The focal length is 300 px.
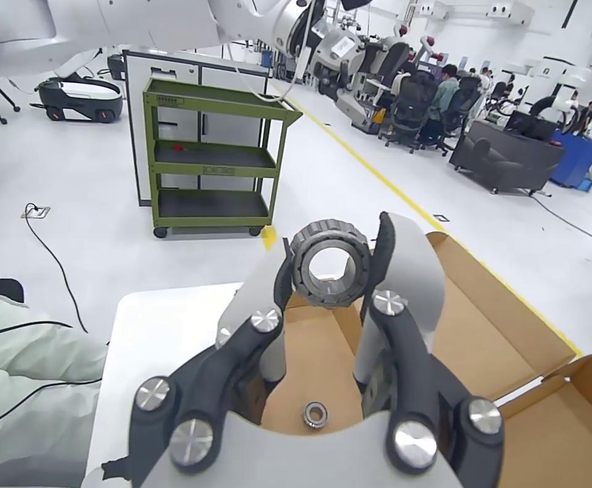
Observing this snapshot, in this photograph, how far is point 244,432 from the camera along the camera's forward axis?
0.205 feet

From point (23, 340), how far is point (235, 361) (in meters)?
0.802

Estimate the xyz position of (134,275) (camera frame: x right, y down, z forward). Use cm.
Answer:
(-74.8, 14.3, 141.3)

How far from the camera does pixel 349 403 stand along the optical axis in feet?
1.567

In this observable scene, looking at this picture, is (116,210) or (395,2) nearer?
(116,210)

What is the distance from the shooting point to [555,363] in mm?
389

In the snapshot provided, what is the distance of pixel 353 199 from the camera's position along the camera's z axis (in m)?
2.135

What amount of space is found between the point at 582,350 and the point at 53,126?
400.0cm

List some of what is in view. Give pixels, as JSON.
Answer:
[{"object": "grey ribbed metal bearing ring", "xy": [331, 269]}]

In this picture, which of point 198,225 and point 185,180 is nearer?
point 198,225

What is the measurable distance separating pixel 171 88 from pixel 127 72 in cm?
29.0

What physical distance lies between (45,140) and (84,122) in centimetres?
52.8

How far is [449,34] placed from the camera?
5085mm

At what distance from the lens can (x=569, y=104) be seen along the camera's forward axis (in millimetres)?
1914

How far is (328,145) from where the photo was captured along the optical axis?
295.8 cm

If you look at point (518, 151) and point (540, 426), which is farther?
point (518, 151)

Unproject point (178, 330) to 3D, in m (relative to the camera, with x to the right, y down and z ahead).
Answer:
(-0.218, 0.157, 0.562)

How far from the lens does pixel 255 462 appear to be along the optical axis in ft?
0.188
